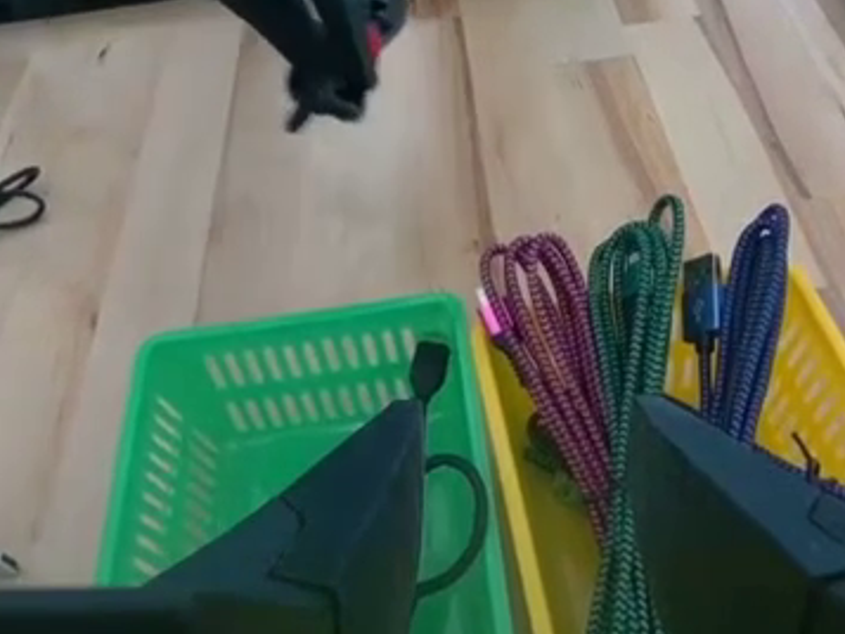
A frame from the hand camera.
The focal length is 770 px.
Q: Tell me the sideways offset of the yellow basket at 822,398 relative to the end effector. (Unit: cm) Tell me briefly.
A: Best guess: 10.3 centimetres right.
Q: Distance of the yellow basket at 822,398 from the lens (cm)? Tell me briefly.
A: It's 24.0 centimetres away.
Q: Does reaching the green basket at 254,396 mean moving the hand left or right? Tell me briefly.
A: For the green basket at 254,396, it's left.
Q: Along the approach direction, how far is the green basket at 254,396 past the fingertips (cm)? Tell me briefly.
A: 15.7 centimetres along the approach axis.
